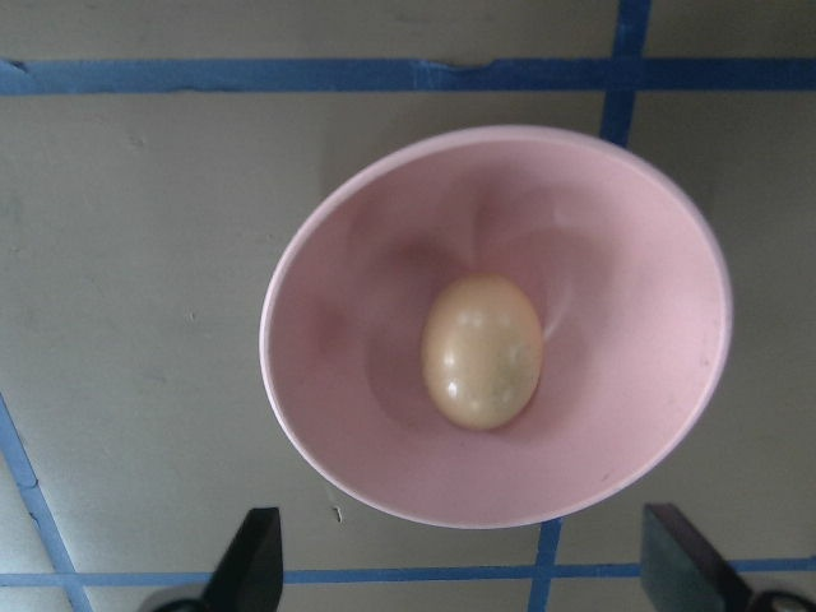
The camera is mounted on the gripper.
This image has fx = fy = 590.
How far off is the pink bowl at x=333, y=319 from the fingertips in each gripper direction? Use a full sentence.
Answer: The three-part move needed to put the fingertips on the pink bowl is 39 millimetres to the left, 49 millimetres up and 44 millimetres forward.
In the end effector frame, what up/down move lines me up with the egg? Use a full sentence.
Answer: To line the gripper up with the egg in its own frame, it must move 40 millimetres up.
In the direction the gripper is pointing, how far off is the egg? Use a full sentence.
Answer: Counting only the direction the gripper points, the egg is ahead of the jaw tips by 36 millimetres.
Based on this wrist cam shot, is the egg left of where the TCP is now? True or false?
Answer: false
